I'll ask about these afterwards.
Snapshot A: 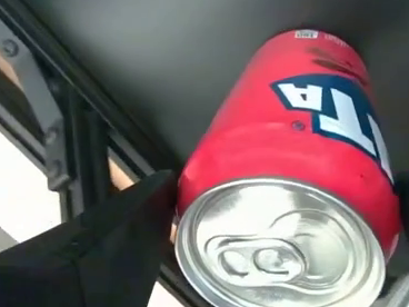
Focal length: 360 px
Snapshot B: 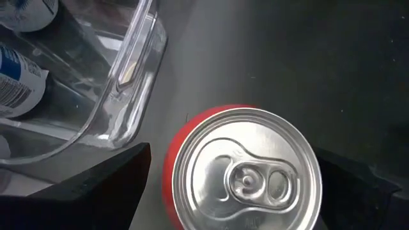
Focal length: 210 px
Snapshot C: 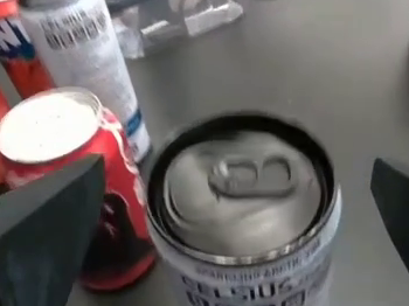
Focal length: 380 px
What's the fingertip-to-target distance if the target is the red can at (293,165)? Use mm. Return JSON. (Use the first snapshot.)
{"answer_mm": 24}

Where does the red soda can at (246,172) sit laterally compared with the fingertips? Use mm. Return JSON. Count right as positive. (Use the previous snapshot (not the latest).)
{"right_mm": 5}

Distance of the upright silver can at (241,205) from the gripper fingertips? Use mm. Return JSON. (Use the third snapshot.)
{"answer_mm": 12}

